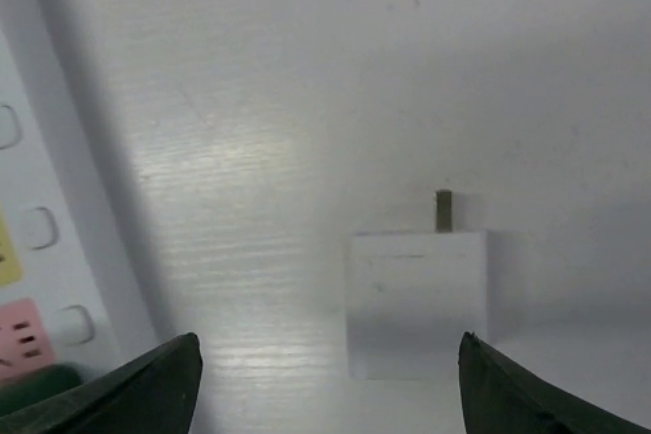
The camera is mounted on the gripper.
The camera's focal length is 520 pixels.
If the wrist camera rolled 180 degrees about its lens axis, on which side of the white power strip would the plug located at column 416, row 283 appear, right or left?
left

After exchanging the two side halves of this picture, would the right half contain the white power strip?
yes

